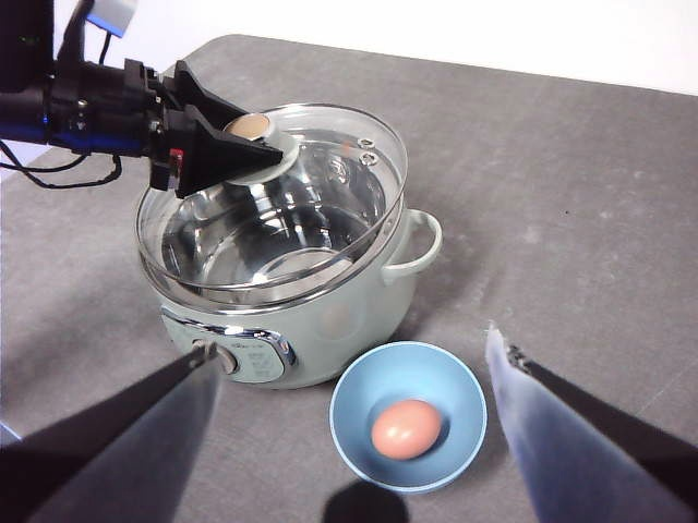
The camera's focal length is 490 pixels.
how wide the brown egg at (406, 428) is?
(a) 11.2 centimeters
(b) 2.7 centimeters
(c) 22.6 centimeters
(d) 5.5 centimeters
(d) 5.5 centimeters
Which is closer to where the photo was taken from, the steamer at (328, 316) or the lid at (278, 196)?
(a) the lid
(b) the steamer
(b) the steamer
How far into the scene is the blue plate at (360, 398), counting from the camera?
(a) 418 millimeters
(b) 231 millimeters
(a) 418 millimeters
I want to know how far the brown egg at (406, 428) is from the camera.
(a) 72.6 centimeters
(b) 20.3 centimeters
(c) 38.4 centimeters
(c) 38.4 centimeters
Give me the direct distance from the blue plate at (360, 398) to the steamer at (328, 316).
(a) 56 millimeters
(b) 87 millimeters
(b) 87 millimeters
